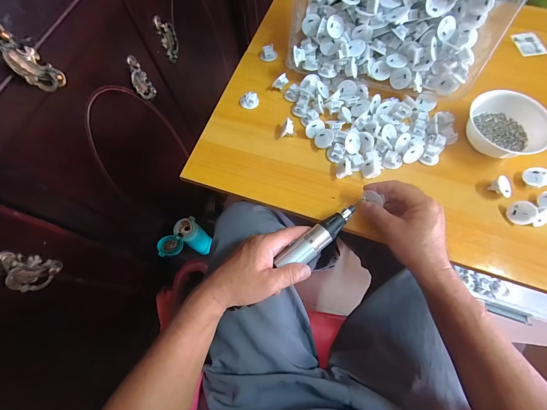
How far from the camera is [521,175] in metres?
0.42

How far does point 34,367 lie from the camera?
0.44m

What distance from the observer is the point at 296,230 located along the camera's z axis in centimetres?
37.0

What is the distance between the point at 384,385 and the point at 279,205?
30.3cm

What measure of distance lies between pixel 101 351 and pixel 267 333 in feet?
1.29

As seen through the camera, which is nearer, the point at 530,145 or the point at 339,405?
the point at 339,405

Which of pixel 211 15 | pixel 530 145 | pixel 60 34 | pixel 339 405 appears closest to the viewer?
pixel 60 34

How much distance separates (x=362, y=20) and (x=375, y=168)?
0.24 meters

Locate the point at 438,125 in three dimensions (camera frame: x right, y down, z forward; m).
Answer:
(0.274, -0.132, 0.456)

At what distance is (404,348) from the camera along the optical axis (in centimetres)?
41.9

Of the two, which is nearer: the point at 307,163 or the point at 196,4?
the point at 307,163

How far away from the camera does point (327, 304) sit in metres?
0.82

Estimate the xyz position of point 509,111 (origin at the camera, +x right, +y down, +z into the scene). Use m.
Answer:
(0.377, -0.149, 0.438)

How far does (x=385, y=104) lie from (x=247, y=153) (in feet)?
0.79

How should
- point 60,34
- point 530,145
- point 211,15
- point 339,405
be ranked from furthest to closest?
point 211,15 → point 530,145 → point 339,405 → point 60,34

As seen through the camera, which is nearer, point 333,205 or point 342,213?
point 342,213

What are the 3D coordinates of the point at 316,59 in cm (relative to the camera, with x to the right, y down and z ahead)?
(7.5, -25.2, 47.6)

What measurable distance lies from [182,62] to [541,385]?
2.386 feet

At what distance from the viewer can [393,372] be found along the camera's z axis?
40.7cm

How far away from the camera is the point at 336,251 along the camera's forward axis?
0.70 metres

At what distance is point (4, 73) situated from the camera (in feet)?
0.94

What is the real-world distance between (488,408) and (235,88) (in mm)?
560

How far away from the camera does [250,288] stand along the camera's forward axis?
0.31 m
